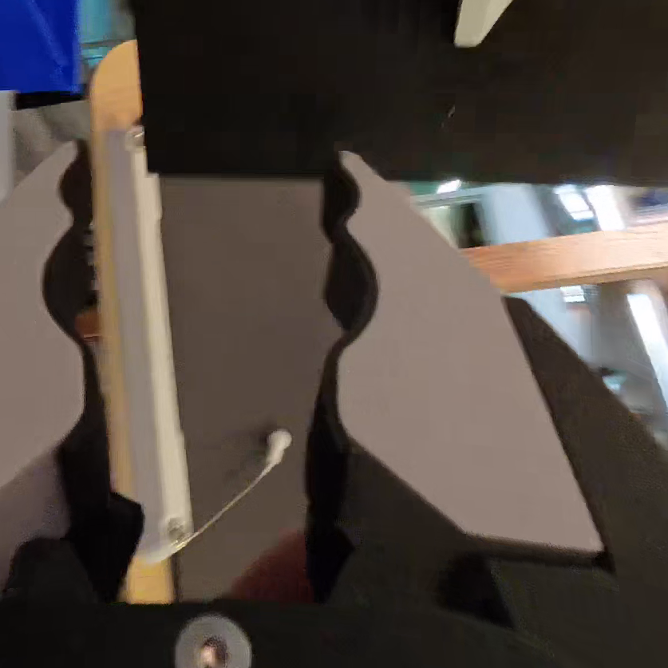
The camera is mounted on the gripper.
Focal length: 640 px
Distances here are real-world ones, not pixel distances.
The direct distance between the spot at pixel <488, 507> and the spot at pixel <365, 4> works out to 147 millimeters.
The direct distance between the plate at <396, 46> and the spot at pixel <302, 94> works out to 29 millimeters.
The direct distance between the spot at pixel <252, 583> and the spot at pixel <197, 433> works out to 73 millimeters.
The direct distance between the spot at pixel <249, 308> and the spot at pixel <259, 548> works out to 126 millimeters.
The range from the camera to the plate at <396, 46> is 176 millimeters.
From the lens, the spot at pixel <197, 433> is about 334 millimeters away.
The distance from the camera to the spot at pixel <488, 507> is 73 millimeters.
